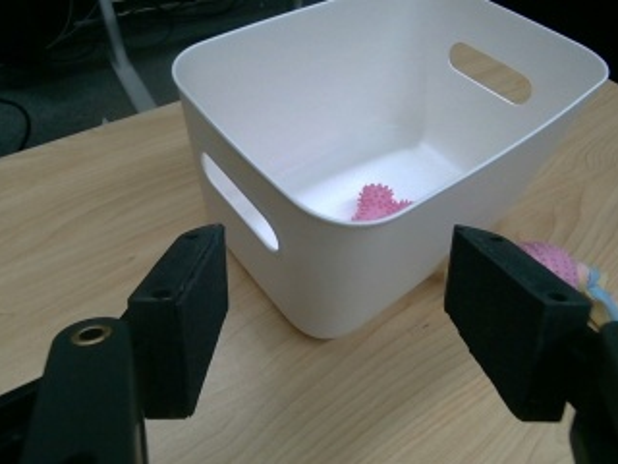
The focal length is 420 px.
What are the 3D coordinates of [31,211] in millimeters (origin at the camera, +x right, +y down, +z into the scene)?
(-242, -18, 357)

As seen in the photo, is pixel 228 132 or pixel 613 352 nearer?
pixel 613 352

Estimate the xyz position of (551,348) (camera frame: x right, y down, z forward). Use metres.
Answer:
(0.040, 0.019, 0.070)

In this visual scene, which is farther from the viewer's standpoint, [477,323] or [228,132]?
[228,132]

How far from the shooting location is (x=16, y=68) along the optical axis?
1.565 m

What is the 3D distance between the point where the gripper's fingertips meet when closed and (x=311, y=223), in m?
0.078

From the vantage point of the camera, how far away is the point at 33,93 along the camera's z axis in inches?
58.56

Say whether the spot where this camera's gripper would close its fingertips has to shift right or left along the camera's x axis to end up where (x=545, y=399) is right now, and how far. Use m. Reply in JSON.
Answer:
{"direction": "right", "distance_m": 0.035}

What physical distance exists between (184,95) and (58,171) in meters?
0.227

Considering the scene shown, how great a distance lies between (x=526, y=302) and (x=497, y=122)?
1.120ft

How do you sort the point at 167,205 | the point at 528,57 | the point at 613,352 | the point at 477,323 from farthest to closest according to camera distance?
the point at 167,205, the point at 528,57, the point at 477,323, the point at 613,352

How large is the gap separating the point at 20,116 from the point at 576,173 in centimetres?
163.0

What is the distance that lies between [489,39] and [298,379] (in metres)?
0.307

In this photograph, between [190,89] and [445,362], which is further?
[445,362]

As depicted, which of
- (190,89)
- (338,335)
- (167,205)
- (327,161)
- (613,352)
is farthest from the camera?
(327,161)

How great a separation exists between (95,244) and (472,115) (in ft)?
1.144

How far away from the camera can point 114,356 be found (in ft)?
0.196

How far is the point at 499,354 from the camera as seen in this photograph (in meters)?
0.081

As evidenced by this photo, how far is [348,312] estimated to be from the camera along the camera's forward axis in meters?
0.267

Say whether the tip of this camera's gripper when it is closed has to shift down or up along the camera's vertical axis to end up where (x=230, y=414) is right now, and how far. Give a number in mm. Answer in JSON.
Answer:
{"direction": "down", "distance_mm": 111}

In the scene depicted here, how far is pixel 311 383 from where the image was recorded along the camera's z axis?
11.32 inches

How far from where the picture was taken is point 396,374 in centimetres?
29.7

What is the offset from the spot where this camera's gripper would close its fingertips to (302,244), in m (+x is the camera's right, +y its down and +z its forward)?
(-0.010, -0.001, 0.096)

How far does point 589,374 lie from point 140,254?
0.326 m

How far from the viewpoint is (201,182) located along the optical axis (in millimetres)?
296

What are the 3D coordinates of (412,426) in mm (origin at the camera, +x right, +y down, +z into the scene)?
(68, 128, 277)

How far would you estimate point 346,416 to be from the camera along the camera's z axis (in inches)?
10.89
